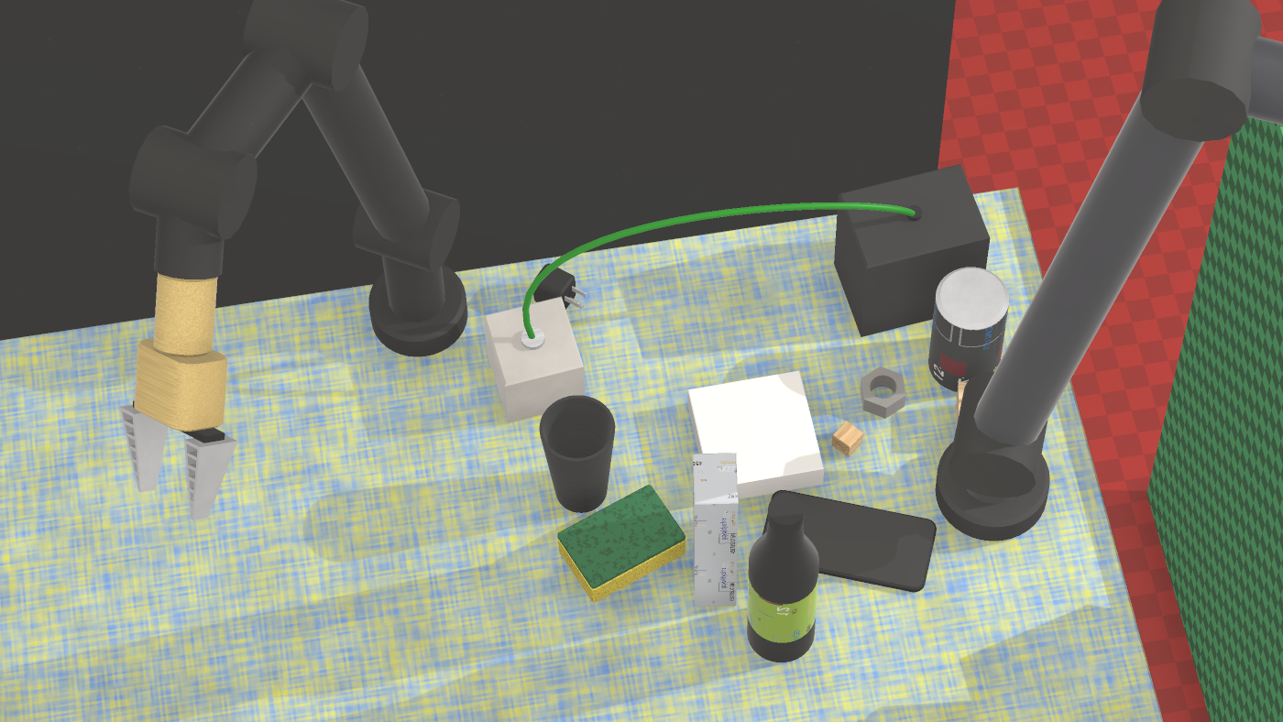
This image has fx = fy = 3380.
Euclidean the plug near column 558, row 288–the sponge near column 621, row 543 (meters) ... 0.3
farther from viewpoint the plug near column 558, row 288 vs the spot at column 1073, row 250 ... plug near column 558, row 288
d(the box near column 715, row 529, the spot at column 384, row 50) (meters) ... 0.7
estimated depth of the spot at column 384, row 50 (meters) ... 3.4
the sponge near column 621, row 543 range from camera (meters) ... 3.0
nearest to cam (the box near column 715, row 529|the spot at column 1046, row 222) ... box near column 715, row 529
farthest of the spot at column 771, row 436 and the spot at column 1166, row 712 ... spot at column 1166, row 712
